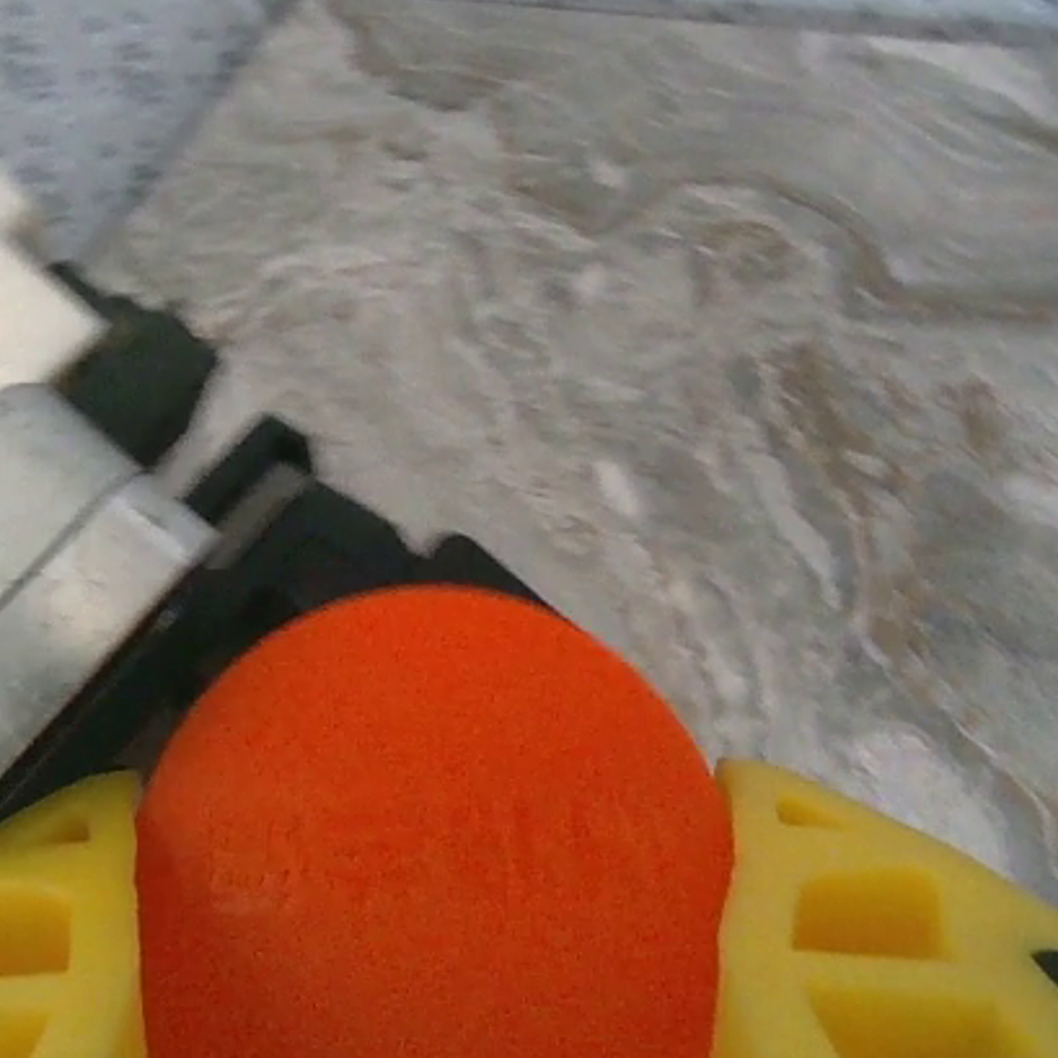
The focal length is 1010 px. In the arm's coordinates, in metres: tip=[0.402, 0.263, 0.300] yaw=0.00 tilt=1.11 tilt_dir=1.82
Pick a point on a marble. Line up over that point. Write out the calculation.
Marble: pixel (810, 350)
Going straight down, the gripper lands at: (421, 838)
Error right in the image ≈ 0.048 m
Error up in the image ≈ 0.243 m
Image right, in the arm's axes = (cos(yaw), sin(yaw)) = (cos(0.00), sin(0.00)) = (1.000, 0.000)
Image up, in the arm's axes = (-sin(yaw), cos(yaw)) = (0.000, 1.000)
Move = error right · image right + error up · image up = 0.048 · (1.000, 0.000) + 0.243 · (0.000, 1.000) = (0.048, 0.243) m
New position = tip + move = (0.402, 0.263) + (0.048, 0.243) = (0.450, 0.506) m
Length of the move = √(0.048² + 0.243²) = 0.248 m
Lined up before moving (within 0.02 m)? 0.248 ≥ 0.02, so no
